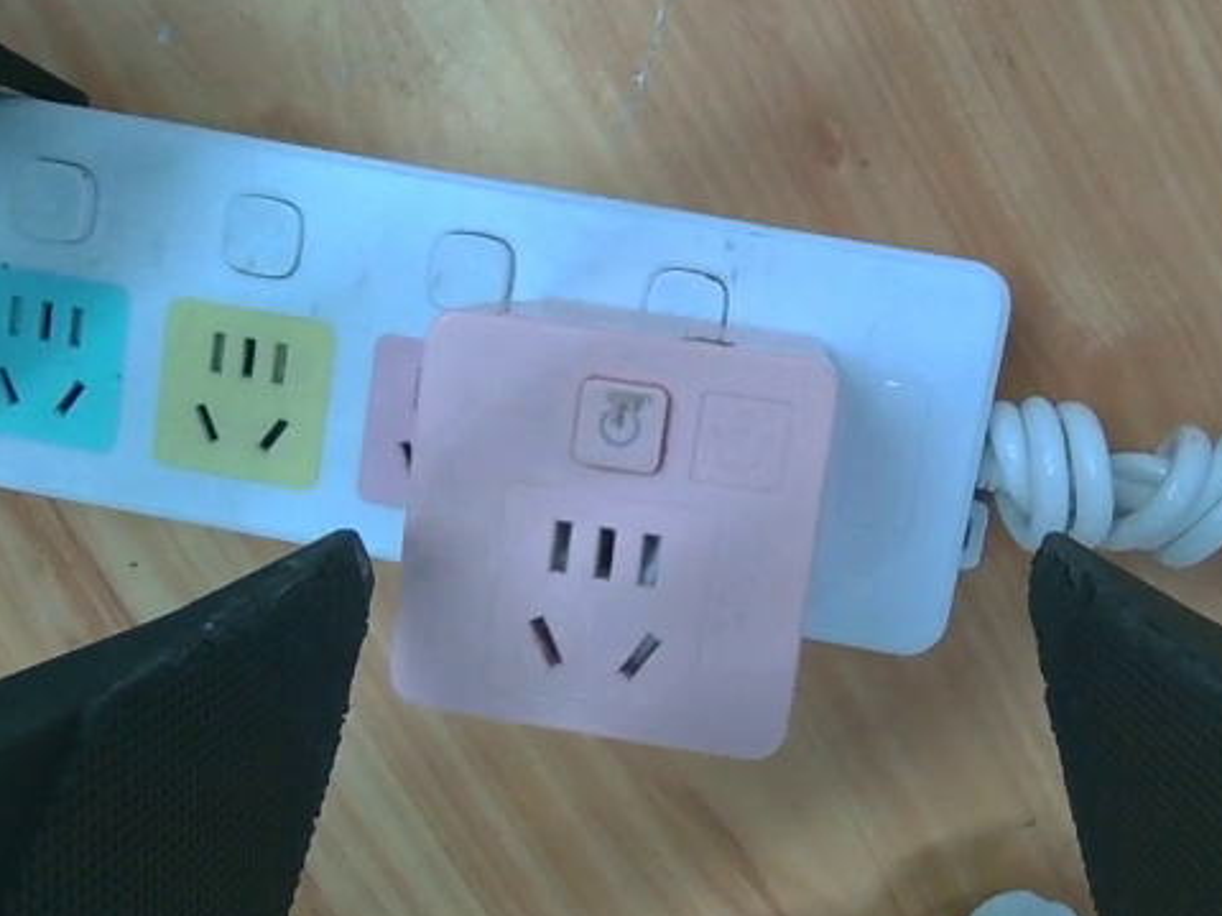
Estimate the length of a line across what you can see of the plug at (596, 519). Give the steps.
Actual span ≈ 5.8 cm
Edge pixels: (404, 489), (812, 554)
Span in the image = sqrt((812 - 404)^2 + (554 - 489)^2) = 413 px
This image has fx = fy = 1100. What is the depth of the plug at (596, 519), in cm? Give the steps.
Depth = focal length * actual span / span in the image = 1100 * 5.8 / 413 = 15.4 cm
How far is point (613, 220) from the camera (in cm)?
19.9
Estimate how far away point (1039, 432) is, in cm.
20.4
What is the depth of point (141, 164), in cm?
20.4
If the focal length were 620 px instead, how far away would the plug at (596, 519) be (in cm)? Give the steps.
Depth = focal length * actual span / span in the image = 620 * 5.8 / 413 = 8.7 cm
